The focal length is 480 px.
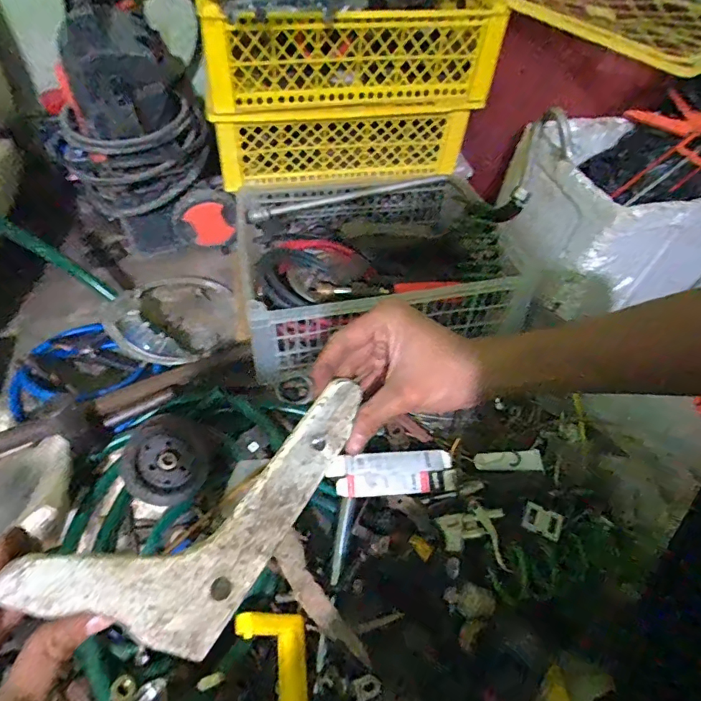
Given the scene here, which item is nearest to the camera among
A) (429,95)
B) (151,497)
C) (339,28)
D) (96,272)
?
(151,497)

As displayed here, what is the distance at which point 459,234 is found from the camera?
746 millimetres

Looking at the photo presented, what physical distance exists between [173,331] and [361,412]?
21.71 inches

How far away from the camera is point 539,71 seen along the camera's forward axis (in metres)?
0.792

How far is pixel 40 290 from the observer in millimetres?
796

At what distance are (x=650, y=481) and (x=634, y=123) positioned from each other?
0.549m

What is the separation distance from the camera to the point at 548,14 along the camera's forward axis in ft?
2.161

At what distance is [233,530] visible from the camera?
0.257 m

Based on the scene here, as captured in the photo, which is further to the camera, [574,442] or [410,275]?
[410,275]

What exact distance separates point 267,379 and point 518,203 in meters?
0.460

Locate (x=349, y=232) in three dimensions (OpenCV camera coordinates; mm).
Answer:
(-1, -194, 779)

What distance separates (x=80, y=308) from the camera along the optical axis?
0.822 m

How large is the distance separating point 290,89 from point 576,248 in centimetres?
48.3

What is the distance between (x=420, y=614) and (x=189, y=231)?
0.701m

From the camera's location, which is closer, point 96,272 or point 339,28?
point 339,28

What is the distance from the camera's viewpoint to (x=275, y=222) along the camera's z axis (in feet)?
2.671

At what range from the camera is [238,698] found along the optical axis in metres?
0.483

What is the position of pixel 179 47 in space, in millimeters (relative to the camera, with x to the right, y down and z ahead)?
(-323, -571, 882)

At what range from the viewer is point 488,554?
1.815 feet

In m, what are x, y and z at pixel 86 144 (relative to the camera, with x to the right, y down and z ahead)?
(-0.400, -0.314, 0.716)

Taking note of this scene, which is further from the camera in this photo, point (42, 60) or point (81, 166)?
point (42, 60)

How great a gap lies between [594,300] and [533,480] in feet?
1.094

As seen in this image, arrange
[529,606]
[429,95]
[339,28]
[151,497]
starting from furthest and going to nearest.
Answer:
[429,95] > [339,28] > [151,497] > [529,606]
